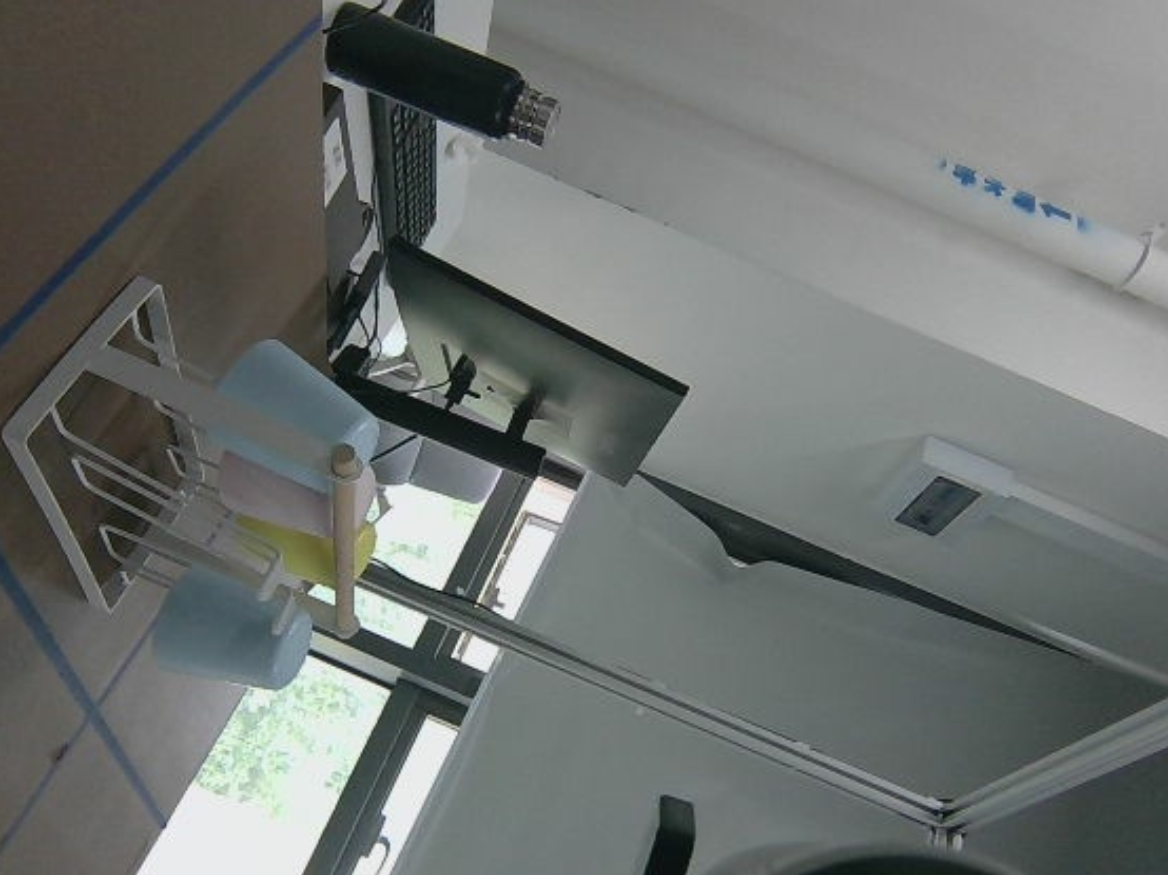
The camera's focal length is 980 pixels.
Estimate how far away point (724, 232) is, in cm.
228.5
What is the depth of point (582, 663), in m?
1.303
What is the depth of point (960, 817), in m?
1.283
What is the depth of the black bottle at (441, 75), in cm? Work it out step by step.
True size ~ 6.7 cm
Edges: (426, 113), (454, 45)
Size in the image = sqrt((454 - 426)**2 + (113 - 45)**2) = 74 px
Distance = focal length * true size / size in the image = 980 * 6.7 / 74 = 88.7 cm
